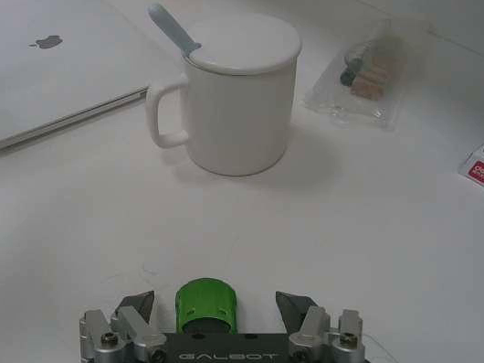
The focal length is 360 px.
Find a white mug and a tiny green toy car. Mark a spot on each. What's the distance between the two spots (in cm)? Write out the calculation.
White mug: at (239, 90), depth ≈ 23.9 cm
Tiny green toy car: at (205, 308), depth ≈ 20.8 cm
Gap across the image ≈ 14.1 cm
Depth gap = 23.9 − 20.8 = 3.1 cm
Distance = √(gap across the image² + depth gap²) = √(14.1² + 3.1²) = 14.4 cm
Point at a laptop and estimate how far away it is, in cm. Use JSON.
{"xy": [48, 72], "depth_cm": 39.1}
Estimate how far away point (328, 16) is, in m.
0.477
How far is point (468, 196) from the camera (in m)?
0.277
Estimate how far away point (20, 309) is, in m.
0.233
